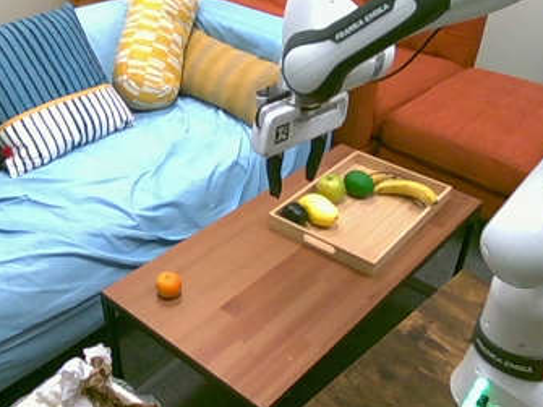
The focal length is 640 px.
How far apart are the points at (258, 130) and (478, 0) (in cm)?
38.2
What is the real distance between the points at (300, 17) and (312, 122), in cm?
18.9
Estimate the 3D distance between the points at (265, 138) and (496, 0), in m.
0.389
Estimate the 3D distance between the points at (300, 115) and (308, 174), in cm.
15.0
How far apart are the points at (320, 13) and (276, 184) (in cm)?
29.5
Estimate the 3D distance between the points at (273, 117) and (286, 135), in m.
0.052
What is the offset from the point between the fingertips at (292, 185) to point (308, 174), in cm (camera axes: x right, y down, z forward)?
3.1, -2.1, 1.8
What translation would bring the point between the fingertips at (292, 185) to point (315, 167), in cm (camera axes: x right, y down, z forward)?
4.1, -3.2, 0.2
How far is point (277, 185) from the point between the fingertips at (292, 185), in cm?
5.7
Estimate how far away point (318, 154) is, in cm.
113.6
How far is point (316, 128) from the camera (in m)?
1.085
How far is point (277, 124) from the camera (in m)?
1.010
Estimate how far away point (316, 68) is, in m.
0.849
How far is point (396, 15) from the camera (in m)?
0.765
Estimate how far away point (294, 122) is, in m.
1.040
